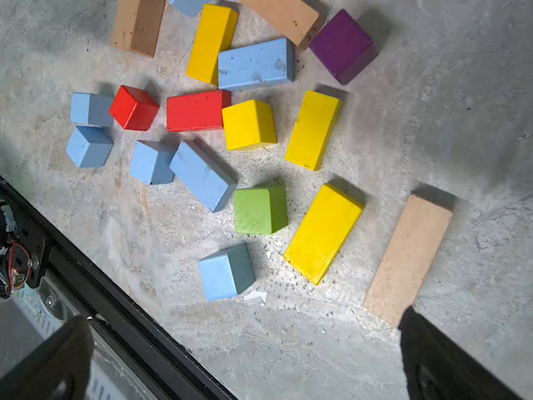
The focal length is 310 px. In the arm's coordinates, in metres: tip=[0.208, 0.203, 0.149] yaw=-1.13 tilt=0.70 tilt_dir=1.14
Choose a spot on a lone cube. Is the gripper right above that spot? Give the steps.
Lone cube: at (226, 270)
Where the gripper would land: (333, 244)
Offset right in the picture ~ -0.076 m
Offset up in the picture ~ -0.024 m
Picture right, in the arm's axes = (cos(yaw), sin(yaw)) = (cos(-1.13), sin(-1.13)) = (0.427, -0.904)
Picture up, in the arm's axes = (-sin(yaw), cos(yaw)) = (0.904, 0.427)
Move = offset right * picture right + offset up * picture up = -0.076 * (0.427, -0.904) + (-0.024) * (0.904, 0.427) = (-0.054, 0.058) m
New position = tip + move = (0.208, 0.203) + (-0.054, 0.058) = (0.154, 0.261) m
Distance to move = sqrt((-0.054)**2 + 0.058**2) = 0.079 m
Lined up (within 0.02 m)? 0.079 >= 0.02, so no
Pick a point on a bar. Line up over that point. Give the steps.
Bar: at (202, 174)
Where the gripper would land: (333, 244)
Offset right in the picture ~ -0.107 m
Offset up in the picture ~ 0.044 m
Picture right, in the arm's axes = (cos(yaw), sin(yaw)) = (cos(-1.13), sin(-1.13)) = (0.427, -0.904)
Picture up, in the arm's axes = (-sin(yaw), cos(yaw)) = (0.904, 0.427)
Move = offset right * picture right + offset up * picture up = -0.107 * (0.427, -0.904) + 0.044 * (0.904, 0.427) = (-0.006, 0.116) m
New position = tip + move = (0.208, 0.203) + (-0.006, 0.116) = (0.202, 0.319) m
Distance to move = sqrt((-0.006)**2 + 0.116**2) = 0.116 m
Lined up before moving (within 0.02 m)? 0.116 >= 0.02, so no
